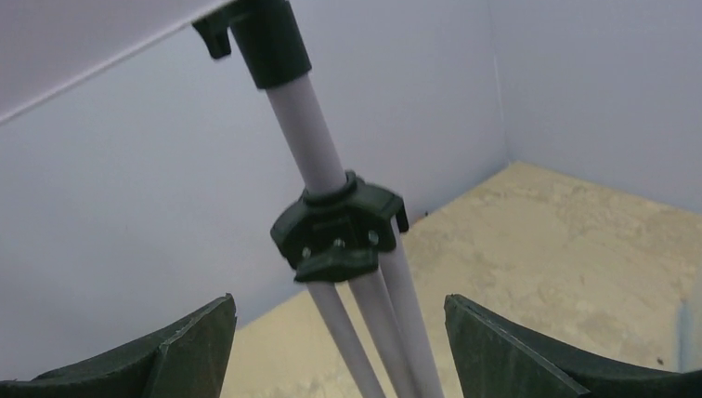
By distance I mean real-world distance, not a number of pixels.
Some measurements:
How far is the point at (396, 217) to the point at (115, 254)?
About 0.52 m.

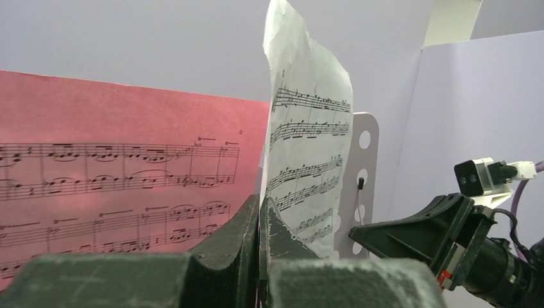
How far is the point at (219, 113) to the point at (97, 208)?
About 0.09 m.

